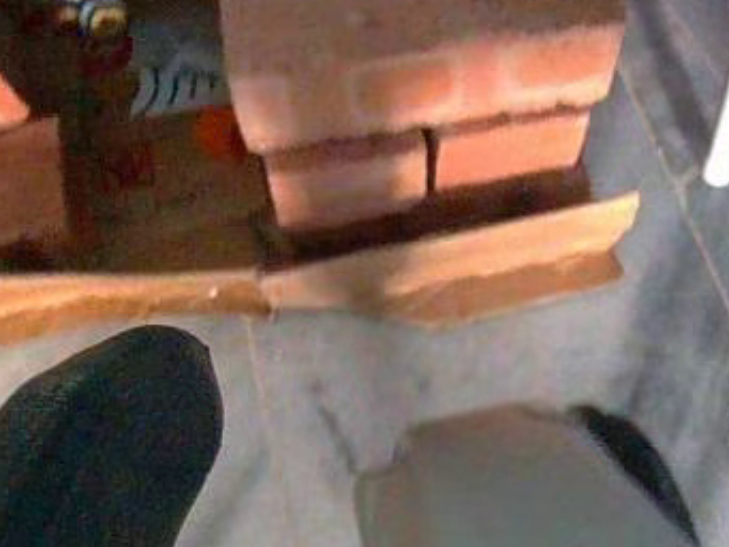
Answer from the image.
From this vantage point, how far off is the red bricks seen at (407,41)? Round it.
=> ~45 cm.
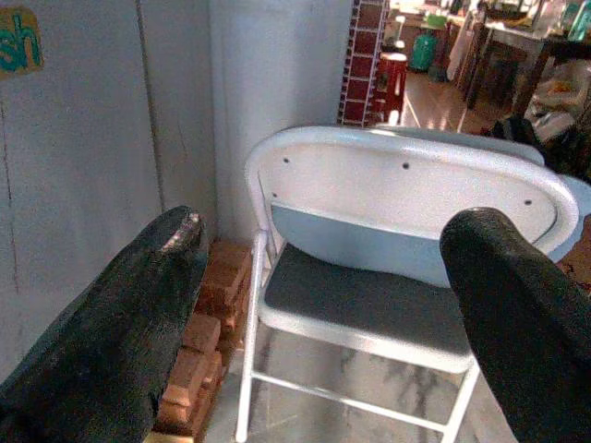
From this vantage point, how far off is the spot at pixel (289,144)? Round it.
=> ~45 cm.
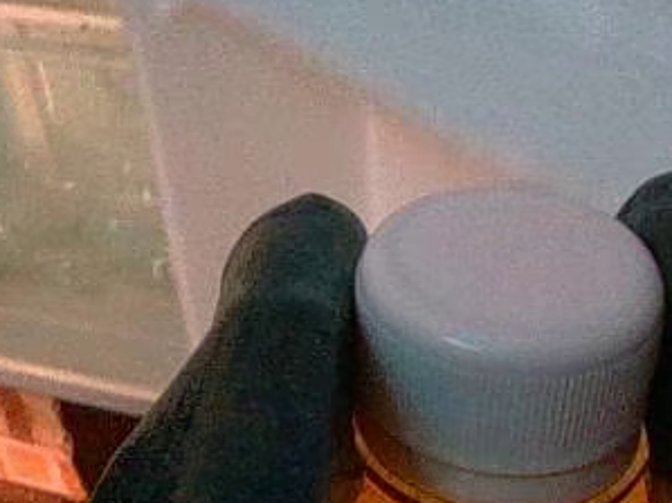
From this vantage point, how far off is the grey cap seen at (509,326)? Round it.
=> ~7 cm.
